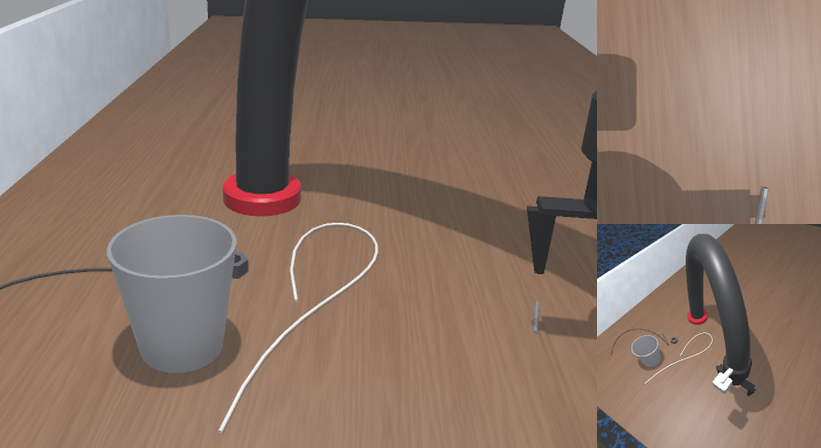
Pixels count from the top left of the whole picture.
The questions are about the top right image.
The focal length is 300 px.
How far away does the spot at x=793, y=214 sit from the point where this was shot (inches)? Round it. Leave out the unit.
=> 7
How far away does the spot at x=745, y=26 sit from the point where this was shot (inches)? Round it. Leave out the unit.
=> 7
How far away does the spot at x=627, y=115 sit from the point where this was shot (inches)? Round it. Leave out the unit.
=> 7
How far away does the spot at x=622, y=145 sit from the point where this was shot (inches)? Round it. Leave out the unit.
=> 7
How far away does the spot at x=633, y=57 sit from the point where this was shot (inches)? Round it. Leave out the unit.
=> 7
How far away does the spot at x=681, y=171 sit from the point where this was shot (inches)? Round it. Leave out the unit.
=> 7
